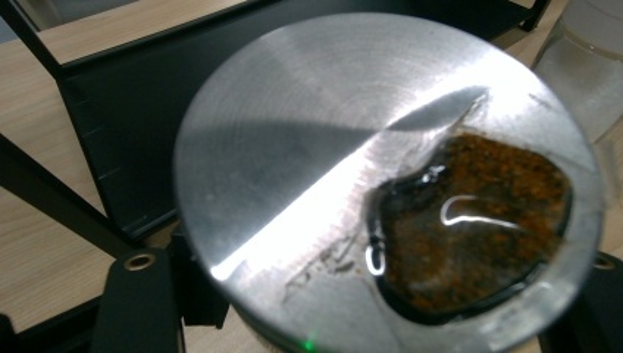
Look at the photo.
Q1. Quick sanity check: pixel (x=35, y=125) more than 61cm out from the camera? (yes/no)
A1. No.

